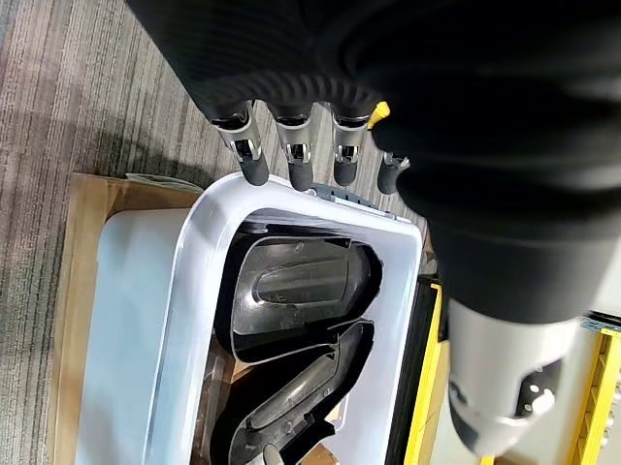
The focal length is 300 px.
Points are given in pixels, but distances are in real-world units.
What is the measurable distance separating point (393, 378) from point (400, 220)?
0.251 metres

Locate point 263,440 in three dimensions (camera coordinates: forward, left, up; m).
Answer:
(0.320, 0.057, -0.201)

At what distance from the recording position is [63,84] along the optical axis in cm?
42.3

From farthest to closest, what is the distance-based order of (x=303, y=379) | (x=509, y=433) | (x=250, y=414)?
(x=303, y=379), (x=250, y=414), (x=509, y=433)

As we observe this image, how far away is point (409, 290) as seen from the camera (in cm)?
46.6

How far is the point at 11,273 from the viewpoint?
432 millimetres

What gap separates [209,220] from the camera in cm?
17.5

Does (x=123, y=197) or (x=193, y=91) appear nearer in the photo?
(x=193, y=91)

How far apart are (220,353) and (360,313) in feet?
0.664

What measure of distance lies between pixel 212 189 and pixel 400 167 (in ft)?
0.346

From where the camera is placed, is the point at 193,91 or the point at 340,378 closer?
the point at 193,91

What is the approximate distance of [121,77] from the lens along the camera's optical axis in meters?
0.468

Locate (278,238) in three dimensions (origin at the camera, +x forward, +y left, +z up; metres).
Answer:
(0.289, 0.037, 0.010)

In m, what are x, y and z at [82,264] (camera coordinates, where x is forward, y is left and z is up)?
(0.400, 0.308, -0.020)

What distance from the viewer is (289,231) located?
306 millimetres

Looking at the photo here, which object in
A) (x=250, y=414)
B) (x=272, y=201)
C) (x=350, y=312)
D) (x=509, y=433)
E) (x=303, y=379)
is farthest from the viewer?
(x=350, y=312)

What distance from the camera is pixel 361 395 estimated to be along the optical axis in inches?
19.30

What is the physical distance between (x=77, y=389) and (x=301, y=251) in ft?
1.136

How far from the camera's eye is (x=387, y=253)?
1.494 feet

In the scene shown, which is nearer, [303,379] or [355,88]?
[355,88]

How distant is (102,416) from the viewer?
0.313 metres

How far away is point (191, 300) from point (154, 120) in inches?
18.35

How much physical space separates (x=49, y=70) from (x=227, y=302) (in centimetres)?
43.6
